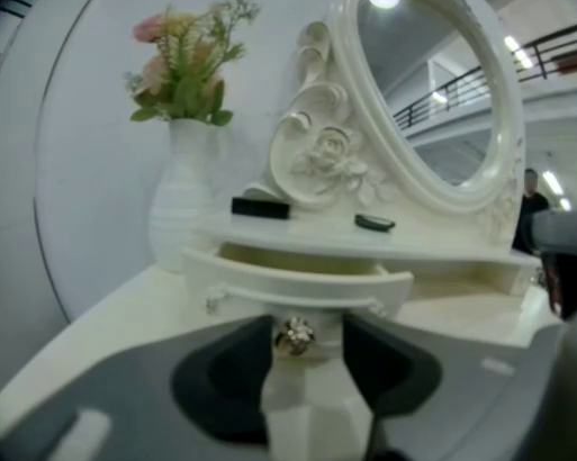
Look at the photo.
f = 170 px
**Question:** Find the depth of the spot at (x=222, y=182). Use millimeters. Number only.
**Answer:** 284

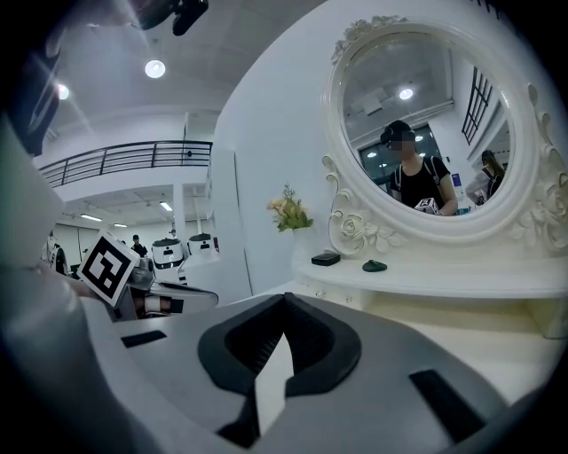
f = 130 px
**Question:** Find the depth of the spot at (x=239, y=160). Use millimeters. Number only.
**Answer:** 1192

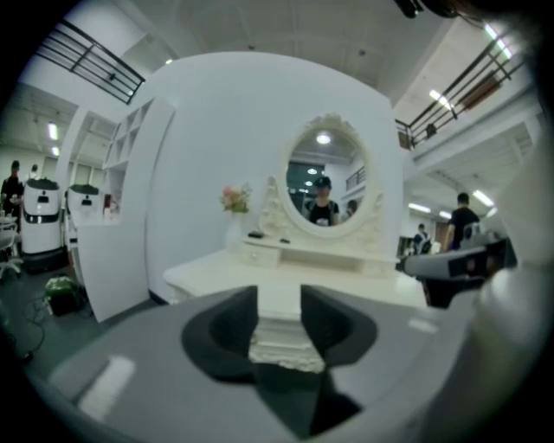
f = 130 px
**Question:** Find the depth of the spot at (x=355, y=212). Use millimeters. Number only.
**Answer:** 647

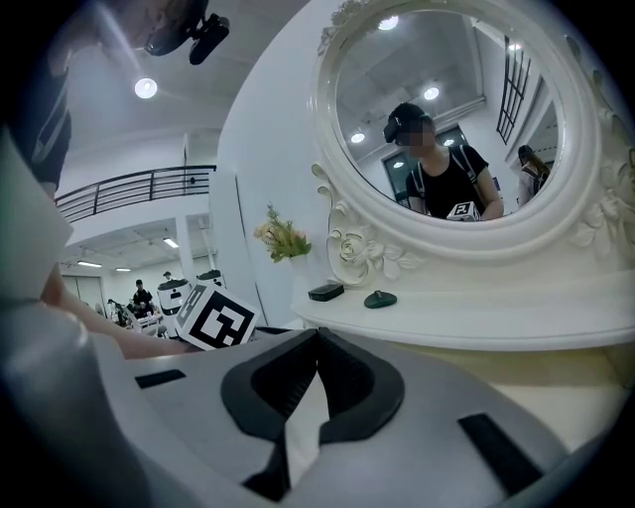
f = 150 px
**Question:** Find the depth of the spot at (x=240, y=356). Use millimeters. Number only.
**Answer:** 64

